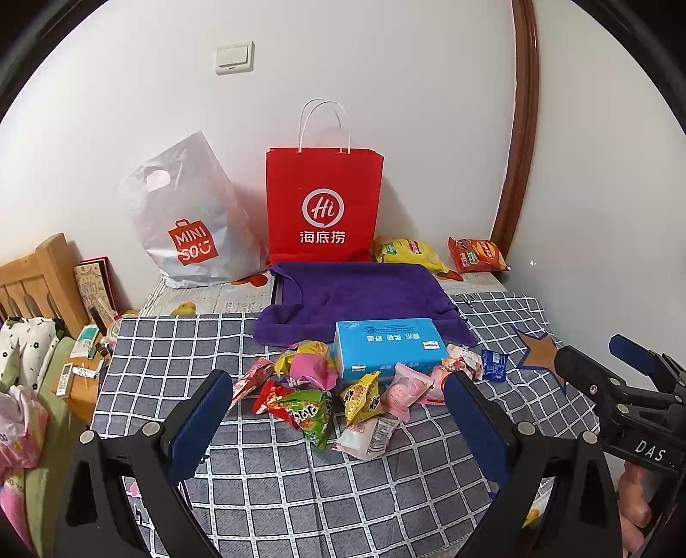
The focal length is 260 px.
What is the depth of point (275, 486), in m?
0.23
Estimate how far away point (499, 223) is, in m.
0.71
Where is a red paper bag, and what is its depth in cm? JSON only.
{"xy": [322, 192], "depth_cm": 49.2}
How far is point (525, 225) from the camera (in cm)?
63.7
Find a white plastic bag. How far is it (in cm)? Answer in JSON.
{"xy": [187, 213], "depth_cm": 41.6}
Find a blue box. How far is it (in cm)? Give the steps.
Position in the image: (370, 345)
Edge pixels: (389, 319), (392, 379)
Size in the image = sqrt((392 - 389)^2 + (379 - 319)^2) = 60 px
Physical size: about 8.8 cm
Depth = focal length * physical size / size in the image = 260 * 8.8 / 60 = 38.1 cm
